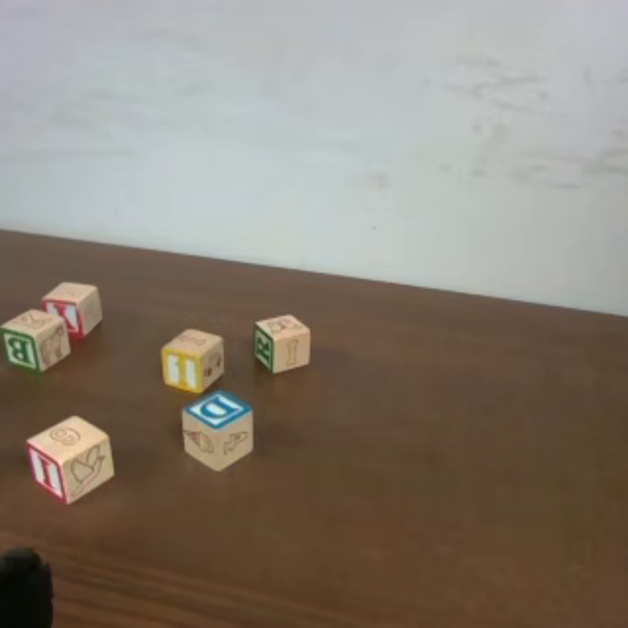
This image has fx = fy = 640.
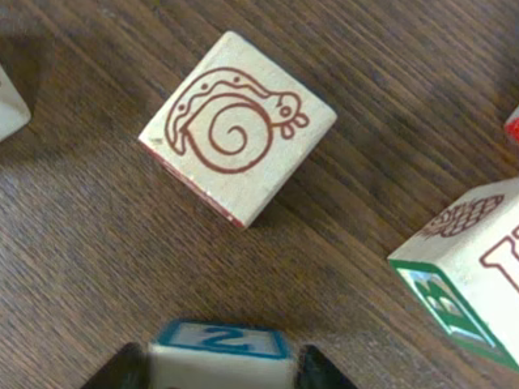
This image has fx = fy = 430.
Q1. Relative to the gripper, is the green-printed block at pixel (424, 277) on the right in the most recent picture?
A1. Yes.

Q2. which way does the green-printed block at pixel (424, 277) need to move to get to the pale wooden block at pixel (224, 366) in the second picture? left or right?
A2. Left.

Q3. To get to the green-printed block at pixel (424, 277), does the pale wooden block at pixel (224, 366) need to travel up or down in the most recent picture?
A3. Up.

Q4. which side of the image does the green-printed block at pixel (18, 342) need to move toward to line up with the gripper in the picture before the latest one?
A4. Right.

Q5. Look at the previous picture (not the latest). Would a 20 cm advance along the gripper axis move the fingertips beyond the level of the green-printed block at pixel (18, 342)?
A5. No.

